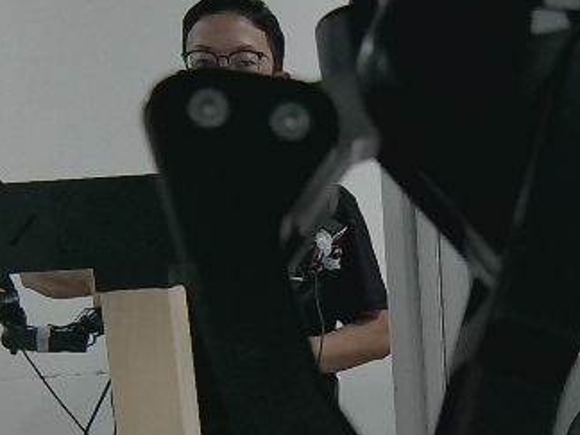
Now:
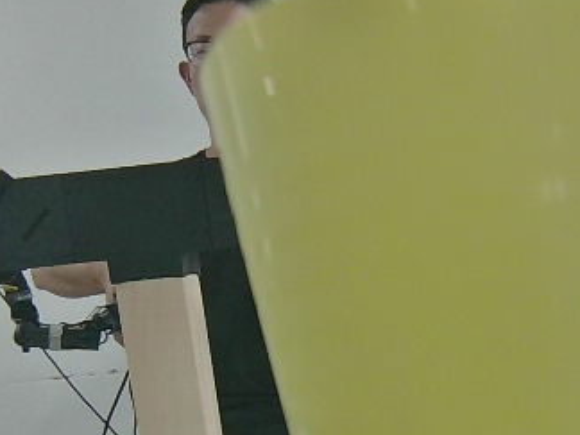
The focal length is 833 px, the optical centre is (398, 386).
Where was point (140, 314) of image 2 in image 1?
[124, 324]
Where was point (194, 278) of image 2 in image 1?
[180, 289]
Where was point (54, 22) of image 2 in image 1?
[56, 22]
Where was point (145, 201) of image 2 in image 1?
[134, 212]
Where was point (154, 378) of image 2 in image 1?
[135, 389]
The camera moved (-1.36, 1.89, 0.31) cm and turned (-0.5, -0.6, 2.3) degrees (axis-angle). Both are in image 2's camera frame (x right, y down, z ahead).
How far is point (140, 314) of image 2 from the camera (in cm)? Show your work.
In image 1: (124, 324)
Lens distortion: small
Without the rotation = (124, 324) rotated by (0.5, 0.6, -2.3) degrees = (131, 328)
Parallax in y = 328 - 314 = 14 px
Pixels from centre = 328 - 386 = -58 px
Depth = (focal length * move down - pixels from centre * move ahead) / parallax = (833 * 1.89 - (-58) * 0.31) / 14 = (1574.37 - (-17.98)) / 14 = 1592.35 / 14 = 113.7 cm
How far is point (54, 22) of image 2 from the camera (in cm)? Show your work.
In image 1: (56, 22)
Lens distortion: small
Without the rotation = (56, 22) rotated by (0.5, 0.6, -2.3) degrees = (50, 29)
Parallax in y = 29 - 22 = 7 px, too small to triangulate
Estimated depth ~ 235.4 cm
